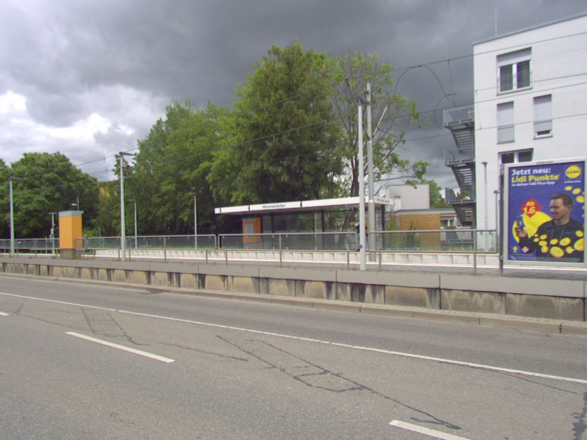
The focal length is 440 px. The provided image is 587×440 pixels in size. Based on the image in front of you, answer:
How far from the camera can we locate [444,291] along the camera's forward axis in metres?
9.44

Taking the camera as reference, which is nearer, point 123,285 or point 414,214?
point 123,285

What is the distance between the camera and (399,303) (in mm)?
9907

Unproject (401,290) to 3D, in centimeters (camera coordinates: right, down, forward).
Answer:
(233, 150, 986)

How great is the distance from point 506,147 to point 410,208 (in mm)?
27452

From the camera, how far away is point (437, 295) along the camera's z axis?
9489 mm

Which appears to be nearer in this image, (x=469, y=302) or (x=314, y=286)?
(x=469, y=302)

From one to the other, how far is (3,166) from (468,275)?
2989 inches

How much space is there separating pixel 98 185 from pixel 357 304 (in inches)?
2539

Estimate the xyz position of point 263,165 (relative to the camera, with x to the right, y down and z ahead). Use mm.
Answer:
(-1835, -3143, 26364)

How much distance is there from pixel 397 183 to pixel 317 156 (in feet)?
95.1

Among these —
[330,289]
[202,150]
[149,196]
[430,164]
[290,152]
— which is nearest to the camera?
[330,289]

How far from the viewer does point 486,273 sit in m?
8.99

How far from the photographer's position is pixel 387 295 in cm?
1001

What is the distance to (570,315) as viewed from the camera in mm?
8181

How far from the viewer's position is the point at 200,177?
42.8m

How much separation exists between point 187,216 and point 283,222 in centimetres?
922

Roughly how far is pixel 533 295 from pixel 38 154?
7057cm

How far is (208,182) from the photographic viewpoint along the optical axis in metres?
41.8

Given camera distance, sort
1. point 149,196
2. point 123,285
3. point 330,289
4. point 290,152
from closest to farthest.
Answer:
point 330,289 < point 123,285 < point 290,152 < point 149,196

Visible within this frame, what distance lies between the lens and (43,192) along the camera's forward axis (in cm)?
5978

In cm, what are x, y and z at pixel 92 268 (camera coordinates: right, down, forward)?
(-792, 186, 1681)

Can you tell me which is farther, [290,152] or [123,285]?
[290,152]
